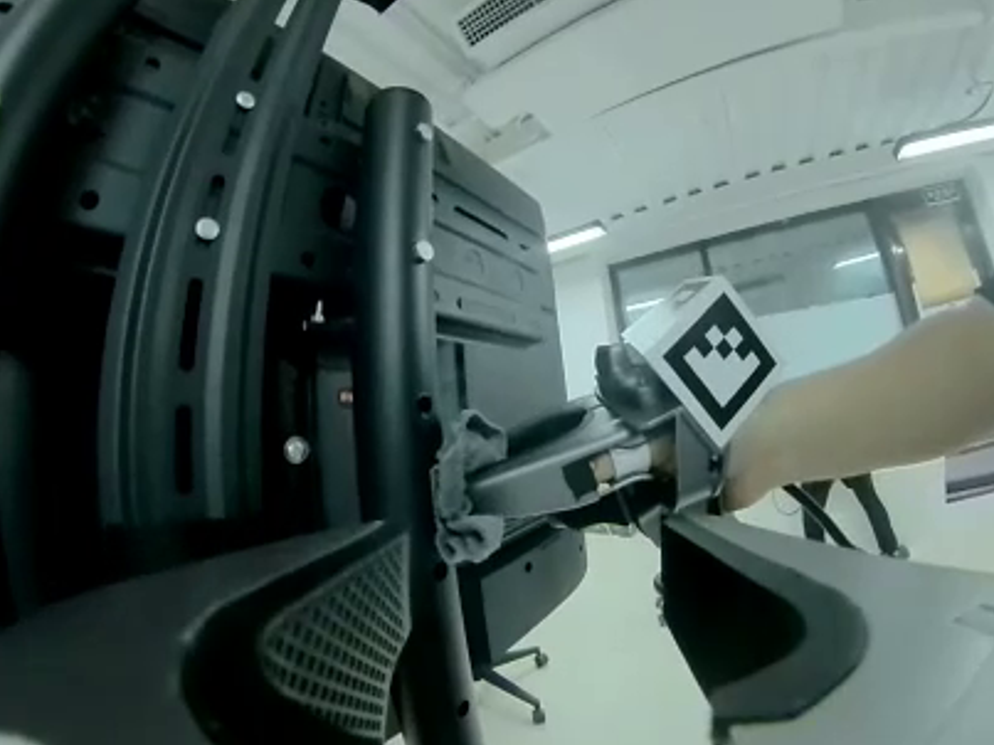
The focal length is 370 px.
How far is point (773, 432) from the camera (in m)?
0.192
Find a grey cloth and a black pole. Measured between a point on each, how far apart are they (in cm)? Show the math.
Grey cloth: at (472, 445), depth ≈ 20.4 cm
Black pole: at (395, 361), depth ≈ 19.5 cm
Difference across the image ≈ 6.2 cm
Depth difference = 20.4 - 19.5 = 0.9 cm
Total distance = √(difference across the image² + depth difference²) = √(6.2² + 0.9²) = 6.3 cm
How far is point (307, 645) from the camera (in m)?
0.046
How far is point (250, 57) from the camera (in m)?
0.167
